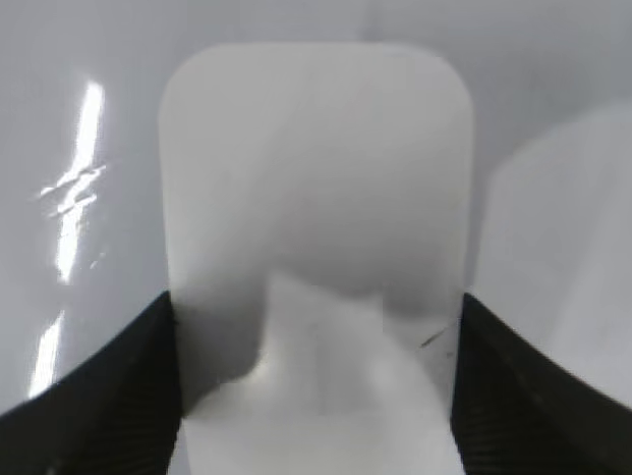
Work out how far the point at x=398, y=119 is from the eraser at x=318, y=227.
The distance from the point at x=398, y=119 to the eraser at x=318, y=227 is 26 mm.
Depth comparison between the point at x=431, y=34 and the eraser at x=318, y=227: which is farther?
Out of the point at x=431, y=34 and the eraser at x=318, y=227, the one further from the camera is the point at x=431, y=34.
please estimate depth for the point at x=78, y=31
The camera is separated from the point at x=78, y=31 by 168 mm.
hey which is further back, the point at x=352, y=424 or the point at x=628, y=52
Comparing the point at x=352, y=424 with the point at x=628, y=52, the object at greater depth is the point at x=628, y=52.
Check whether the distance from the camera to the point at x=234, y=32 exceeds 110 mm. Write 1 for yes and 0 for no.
1
